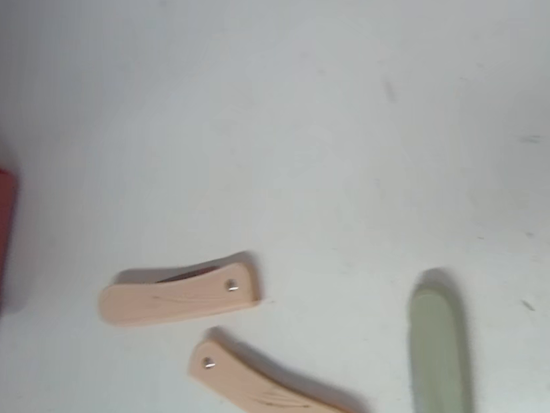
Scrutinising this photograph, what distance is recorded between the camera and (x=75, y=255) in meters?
0.30

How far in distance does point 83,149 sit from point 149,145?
0.05m

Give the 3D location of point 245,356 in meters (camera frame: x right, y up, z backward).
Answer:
(-0.012, -0.070, -0.234)

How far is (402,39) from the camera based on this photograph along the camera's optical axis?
0.20m

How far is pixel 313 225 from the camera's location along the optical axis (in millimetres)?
216

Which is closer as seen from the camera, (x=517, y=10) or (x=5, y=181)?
(x=517, y=10)

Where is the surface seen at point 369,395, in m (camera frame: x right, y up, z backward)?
(0.043, -0.080, -0.198)

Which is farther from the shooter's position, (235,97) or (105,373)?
(105,373)

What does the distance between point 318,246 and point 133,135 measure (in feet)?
0.42

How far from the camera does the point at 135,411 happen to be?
273 mm

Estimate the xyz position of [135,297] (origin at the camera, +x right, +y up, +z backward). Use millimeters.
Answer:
(-70, -46, -269)

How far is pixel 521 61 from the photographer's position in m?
0.17

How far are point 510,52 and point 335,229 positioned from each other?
106 millimetres

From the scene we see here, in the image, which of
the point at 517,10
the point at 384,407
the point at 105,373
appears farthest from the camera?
the point at 105,373

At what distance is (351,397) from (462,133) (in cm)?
12.2

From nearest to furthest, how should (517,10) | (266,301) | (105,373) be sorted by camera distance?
(517,10)
(266,301)
(105,373)

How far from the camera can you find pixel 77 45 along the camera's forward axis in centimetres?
30.8

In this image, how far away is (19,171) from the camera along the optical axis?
1.075 feet

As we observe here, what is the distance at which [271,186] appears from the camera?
0.23 m

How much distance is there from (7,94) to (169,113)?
131 mm

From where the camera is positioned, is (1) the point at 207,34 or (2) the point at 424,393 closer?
(2) the point at 424,393

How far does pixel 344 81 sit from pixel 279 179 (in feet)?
0.18

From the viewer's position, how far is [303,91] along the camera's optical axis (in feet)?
0.73
